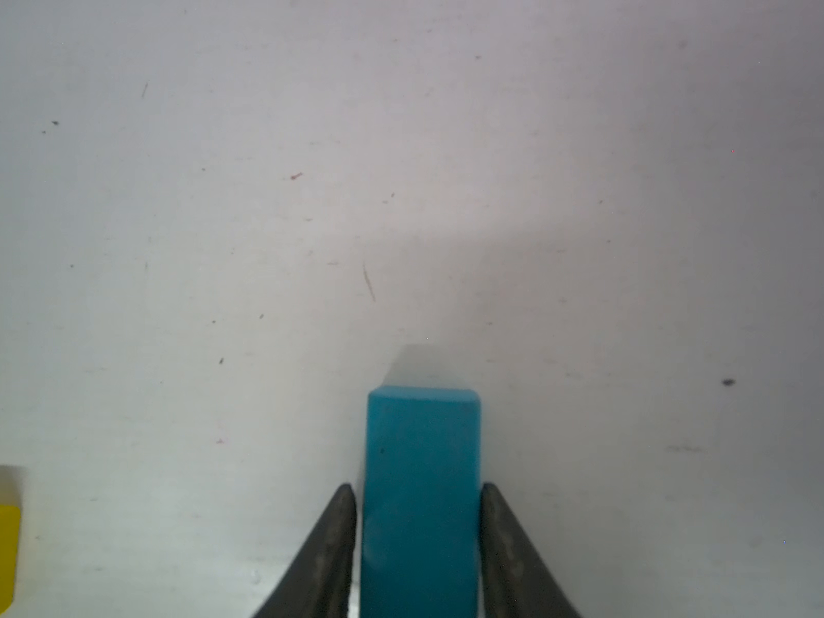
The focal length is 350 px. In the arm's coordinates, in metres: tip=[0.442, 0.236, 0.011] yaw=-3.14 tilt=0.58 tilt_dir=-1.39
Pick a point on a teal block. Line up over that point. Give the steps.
Teal block: at (421, 455)
Going straight down, the gripper lands at: (411, 504)
Offset right in the picture ≈ 0.004 m
Offset up in the picture ≈ 0.016 m
Picture right, in the arm's axes = (cos(yaw), sin(yaw)) = (cos(-3.14), sin(-3.14)) = (-1.000, -0.002)
Picture up, in the arm's axes = (-sin(yaw), cos(yaw)) = (0.002, -1.000)
Move = offset right · picture right + offset up · picture up = 0.004 · (-1.000, -0.002) + 0.016 · (0.002, -1.000) = (-0.004, -0.016) m
New position = tip + move = (0.442, 0.236) + (-0.004, -0.016) = (0.438, 0.220) m
Length of the move = √((-0.004)² + (-0.016)²) = 0.016 m
Lined up before moving (within 0.02 m)? 0.016 < 0.02, so yes
